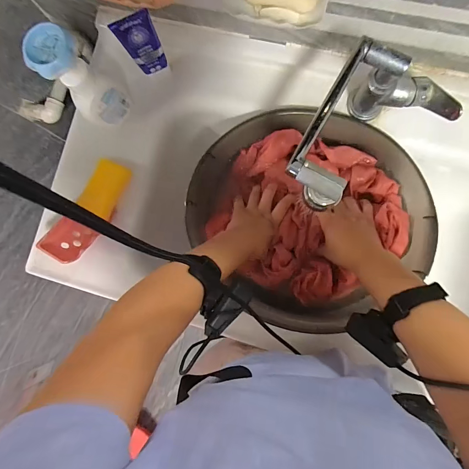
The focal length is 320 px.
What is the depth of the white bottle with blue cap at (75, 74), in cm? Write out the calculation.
Endpoints: (27, 31), (124, 117)
Physical size ≈ 20.5 cm
Apparent size = √((124 − 27)² + (117 − 31)²) = 130 px
Distance from the camera = focal length × physical size / apparent size = 320 × 20.5 / 130 = 50.5 cm
